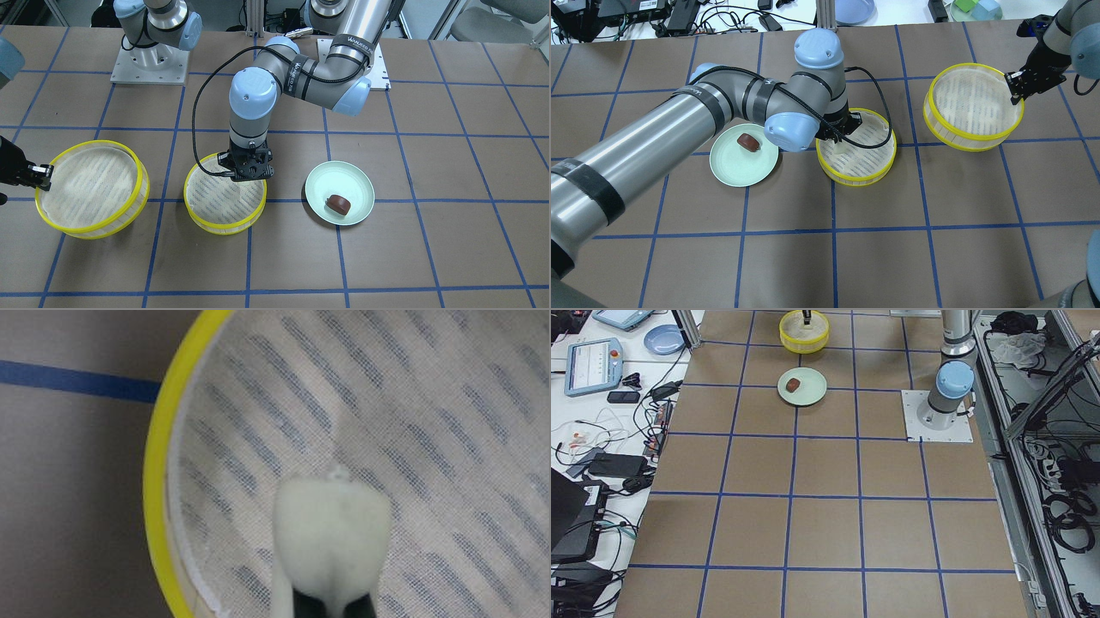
my fingertips and the cream-white bun near (x=332, y=525): how far apart? Answer in a sentence. The straight-line distance between the gripper tips and the cream-white bun near (x=332, y=525) is 28 millimetres.
